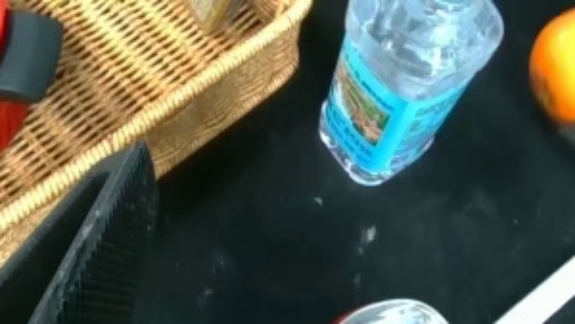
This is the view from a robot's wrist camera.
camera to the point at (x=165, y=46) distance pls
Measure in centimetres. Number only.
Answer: 37.9
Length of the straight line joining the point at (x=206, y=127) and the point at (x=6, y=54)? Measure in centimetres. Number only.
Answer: 10.4
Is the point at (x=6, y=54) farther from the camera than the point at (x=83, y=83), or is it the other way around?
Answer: point at (x=83, y=83)
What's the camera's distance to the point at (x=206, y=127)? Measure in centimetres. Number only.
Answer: 34.7
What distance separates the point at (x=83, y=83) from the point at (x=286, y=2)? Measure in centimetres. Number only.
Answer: 12.5
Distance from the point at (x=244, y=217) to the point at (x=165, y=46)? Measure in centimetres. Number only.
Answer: 11.6
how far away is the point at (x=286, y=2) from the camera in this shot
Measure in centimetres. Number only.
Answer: 34.2
